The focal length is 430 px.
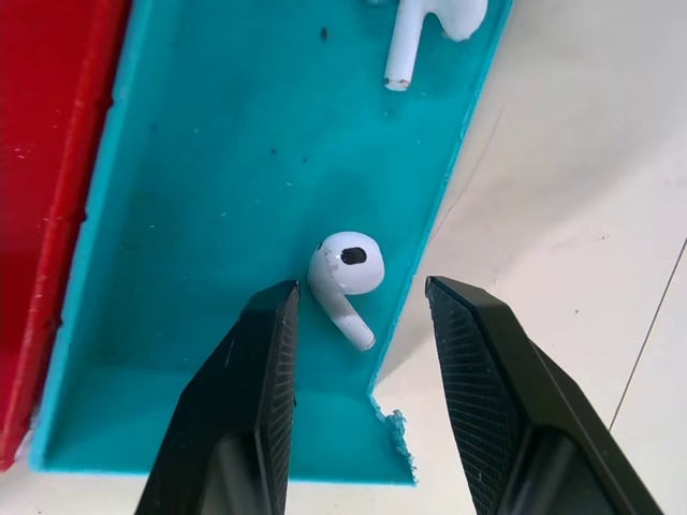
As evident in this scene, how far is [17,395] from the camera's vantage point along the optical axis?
0.284ft

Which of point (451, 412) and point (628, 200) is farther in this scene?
point (628, 200)

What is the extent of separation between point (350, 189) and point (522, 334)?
2.41 inches

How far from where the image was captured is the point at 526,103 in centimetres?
12.6

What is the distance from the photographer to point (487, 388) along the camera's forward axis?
6.8 centimetres

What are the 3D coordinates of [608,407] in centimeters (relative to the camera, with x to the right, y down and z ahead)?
(11.1, 6.2, 17.4)

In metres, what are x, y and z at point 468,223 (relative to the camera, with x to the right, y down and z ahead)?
(0.040, -0.010, 0.131)

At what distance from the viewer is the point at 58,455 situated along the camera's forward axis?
0.279 feet

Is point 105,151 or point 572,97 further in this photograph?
point 572,97

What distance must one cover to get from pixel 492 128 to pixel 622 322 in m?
0.099

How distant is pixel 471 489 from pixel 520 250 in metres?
0.085

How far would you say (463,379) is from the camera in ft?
0.262

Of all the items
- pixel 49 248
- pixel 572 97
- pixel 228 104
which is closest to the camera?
pixel 49 248

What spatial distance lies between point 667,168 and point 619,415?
0.103 m

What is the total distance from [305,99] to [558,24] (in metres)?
0.078

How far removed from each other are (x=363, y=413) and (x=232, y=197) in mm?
72

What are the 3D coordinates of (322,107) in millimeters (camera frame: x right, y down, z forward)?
(-4, -38, 108)

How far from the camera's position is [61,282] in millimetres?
84

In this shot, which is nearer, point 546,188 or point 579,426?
point 579,426

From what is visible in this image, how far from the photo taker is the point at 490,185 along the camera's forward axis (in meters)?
0.130

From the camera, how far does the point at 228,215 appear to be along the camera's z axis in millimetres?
108

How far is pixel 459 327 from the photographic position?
0.082m

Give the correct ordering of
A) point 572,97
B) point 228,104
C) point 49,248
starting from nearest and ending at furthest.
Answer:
point 49,248
point 228,104
point 572,97
